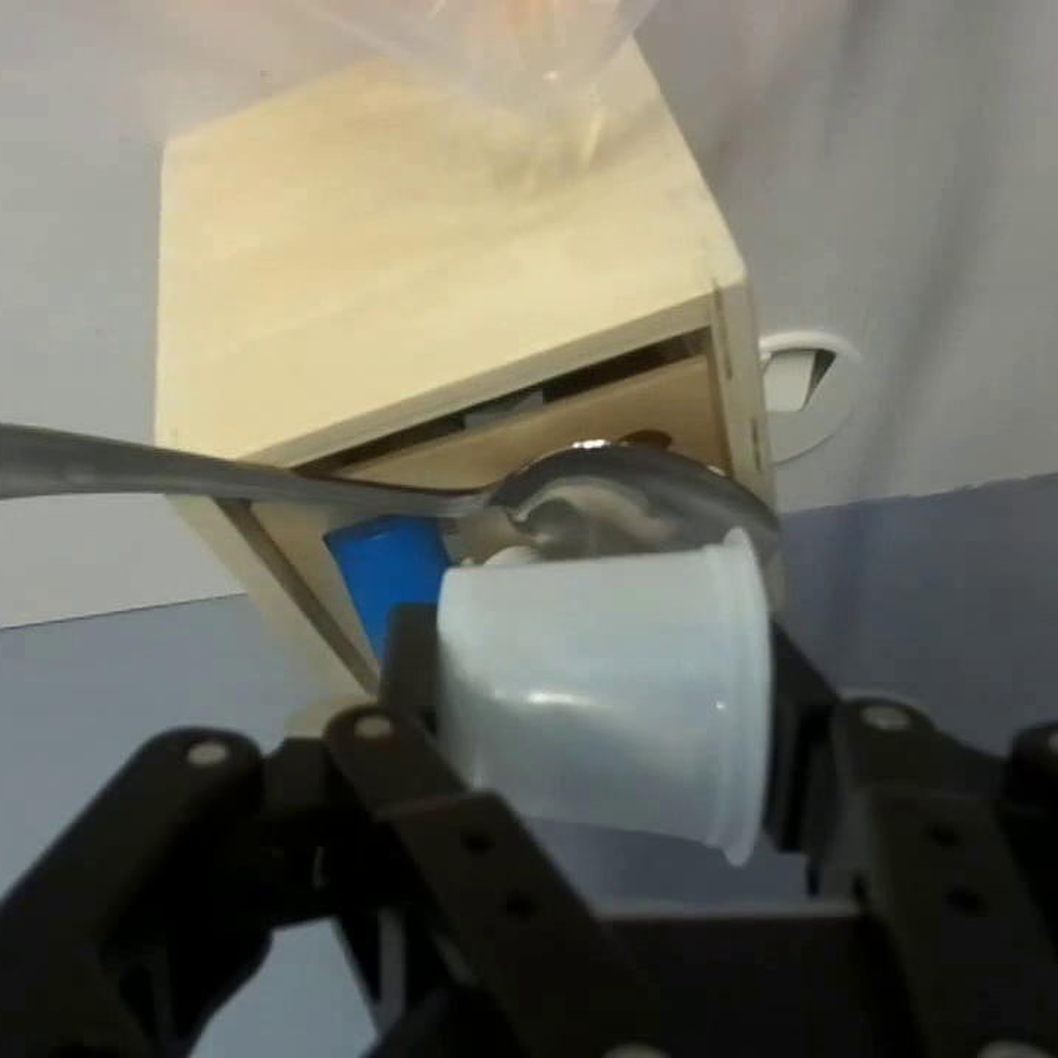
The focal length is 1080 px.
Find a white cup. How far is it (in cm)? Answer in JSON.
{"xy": [603, 722], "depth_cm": 14.8}
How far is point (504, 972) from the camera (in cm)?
7.9
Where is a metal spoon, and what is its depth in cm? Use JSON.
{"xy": [603, 497], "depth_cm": 27.5}
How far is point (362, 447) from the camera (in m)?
0.27
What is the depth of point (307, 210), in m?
0.29
